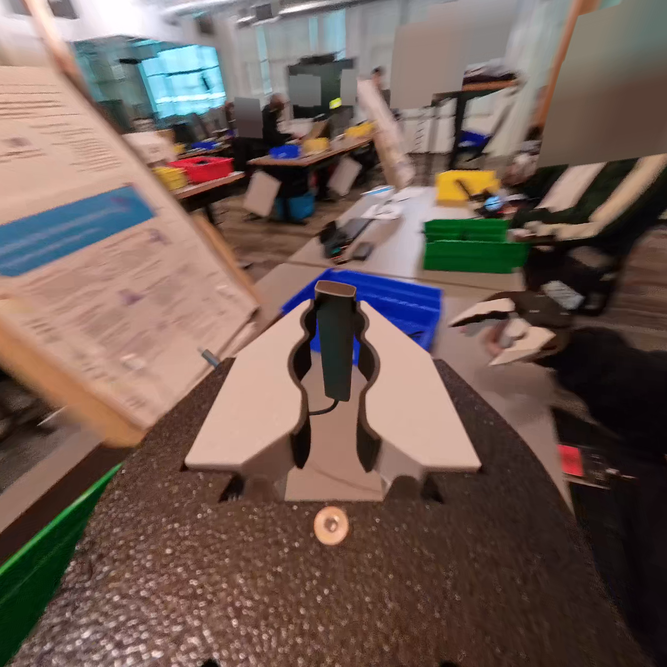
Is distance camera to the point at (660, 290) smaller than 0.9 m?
no
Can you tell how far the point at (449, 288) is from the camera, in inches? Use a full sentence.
Looking through the camera, the point at (449, 288) is about 31.6 in away.
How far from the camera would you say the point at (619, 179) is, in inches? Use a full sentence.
Measured from the camera, the point at (619, 179) is 35.4 in away.
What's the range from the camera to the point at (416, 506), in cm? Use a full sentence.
The estimated depth of the point at (416, 506) from the camera is 5.3 cm.
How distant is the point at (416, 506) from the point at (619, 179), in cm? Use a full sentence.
The 3D distance between the point at (619, 179) and the point at (416, 506) comes to 134.4 cm.
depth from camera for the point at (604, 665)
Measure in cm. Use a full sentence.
Seen from the camera, the point at (604, 665) lies at a depth of 3.7 cm.
